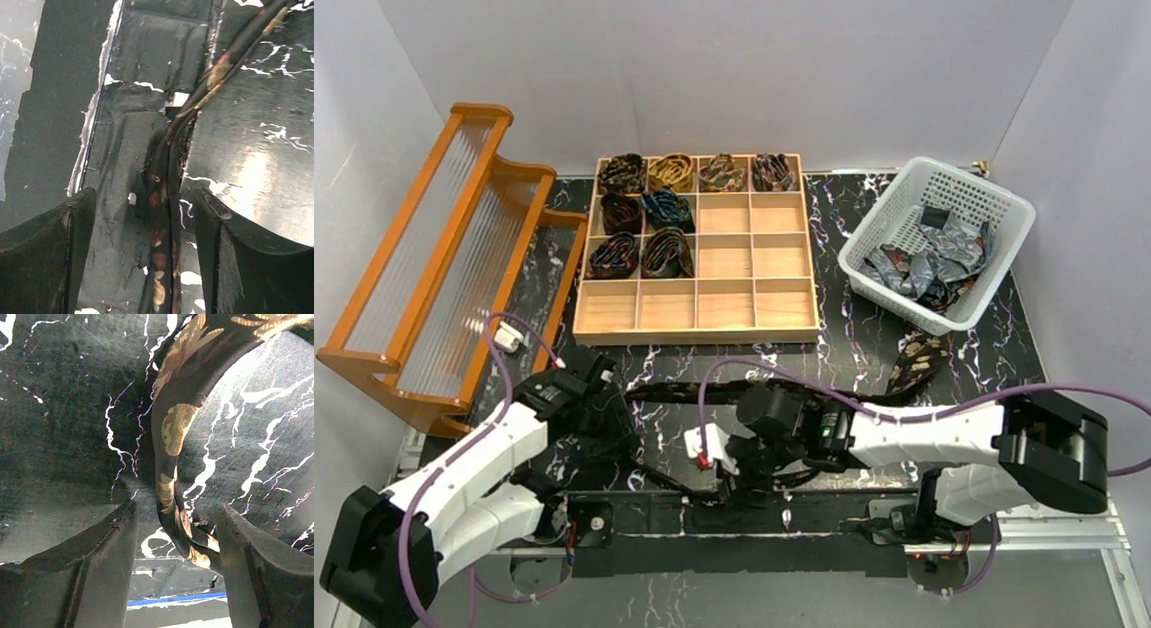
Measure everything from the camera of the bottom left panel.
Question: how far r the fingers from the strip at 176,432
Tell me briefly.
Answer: Distance from the claw tips to the strip at 176,432 is estimated at 6.6 centimeters.

